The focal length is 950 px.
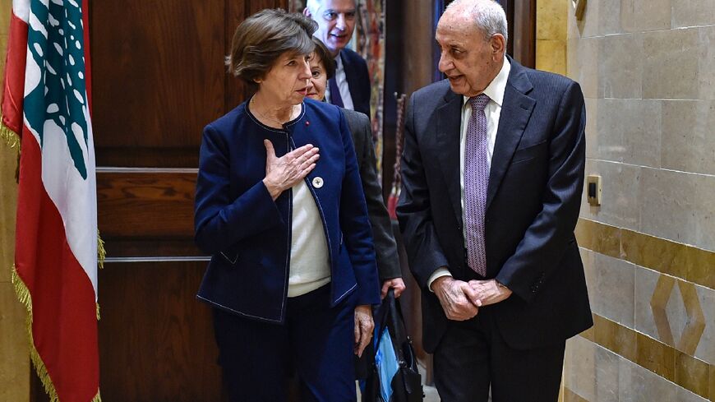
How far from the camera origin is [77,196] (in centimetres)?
323

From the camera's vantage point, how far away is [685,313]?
10.2 feet

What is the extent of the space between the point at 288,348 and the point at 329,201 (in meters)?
0.43

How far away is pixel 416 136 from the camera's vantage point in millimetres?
2818

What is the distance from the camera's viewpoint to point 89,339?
3.29 meters

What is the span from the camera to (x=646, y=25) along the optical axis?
10.9 feet

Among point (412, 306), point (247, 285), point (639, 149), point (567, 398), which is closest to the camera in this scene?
point (247, 285)

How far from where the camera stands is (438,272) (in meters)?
2.70

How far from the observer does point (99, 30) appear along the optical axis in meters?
3.74

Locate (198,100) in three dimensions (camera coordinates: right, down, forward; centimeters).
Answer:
(-64, -40, 382)

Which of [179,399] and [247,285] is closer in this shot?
[247,285]

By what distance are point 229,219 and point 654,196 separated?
1.56 meters

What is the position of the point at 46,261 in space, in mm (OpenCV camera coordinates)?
(-1070, 206, 3262)

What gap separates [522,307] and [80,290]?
1.53 meters

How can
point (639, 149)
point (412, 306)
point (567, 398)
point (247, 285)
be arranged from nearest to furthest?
point (247, 285) → point (639, 149) → point (567, 398) → point (412, 306)

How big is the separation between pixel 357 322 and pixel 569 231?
671 mm

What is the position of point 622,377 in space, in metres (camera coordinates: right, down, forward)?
(1.00, 0.67, 3.59)

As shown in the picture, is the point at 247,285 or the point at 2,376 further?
the point at 2,376

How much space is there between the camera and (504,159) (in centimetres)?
261

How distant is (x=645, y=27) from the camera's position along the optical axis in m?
3.32

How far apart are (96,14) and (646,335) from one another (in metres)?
2.41

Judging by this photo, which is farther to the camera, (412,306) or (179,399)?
(412,306)

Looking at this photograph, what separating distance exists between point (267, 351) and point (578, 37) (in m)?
1.99
